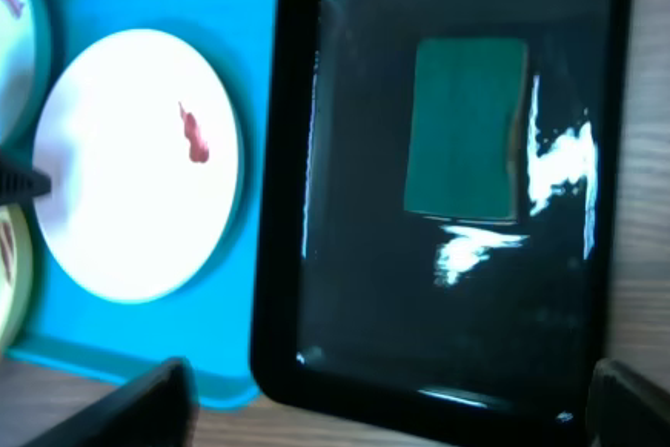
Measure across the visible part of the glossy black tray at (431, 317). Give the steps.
Actual span ≈ 19.4 cm
Edge pixels: (266, 171), (613, 199)
Apparent span = √((613 - 266)² + (199 - 171)²) = 348 px
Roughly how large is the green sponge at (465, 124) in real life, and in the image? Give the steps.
Actual span ≈ 9.3 cm
Edge pixels: (459, 218), (472, 39)
Apparent span = √((472 - 459)² + (218 - 39)²) = 179 px
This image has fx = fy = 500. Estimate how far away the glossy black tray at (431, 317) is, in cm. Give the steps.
Depth = focal length · actual span / apparent span = 500 · 19.4 / 348 = 27.9 cm
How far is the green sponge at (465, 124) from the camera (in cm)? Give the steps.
Depth = focal length · actual span / apparent span = 500 · 9.3 / 179 = 26.0 cm
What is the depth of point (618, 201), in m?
0.261
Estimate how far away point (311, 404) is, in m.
0.304
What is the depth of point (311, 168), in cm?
32.2
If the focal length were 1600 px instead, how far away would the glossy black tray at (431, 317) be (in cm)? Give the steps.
Depth = focal length · actual span / apparent span = 1600 · 19.4 / 348 = 89.2 cm
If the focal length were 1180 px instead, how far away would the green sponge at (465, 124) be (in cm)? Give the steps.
Depth = focal length · actual span / apparent span = 1180 · 9.3 / 179 = 61.3 cm
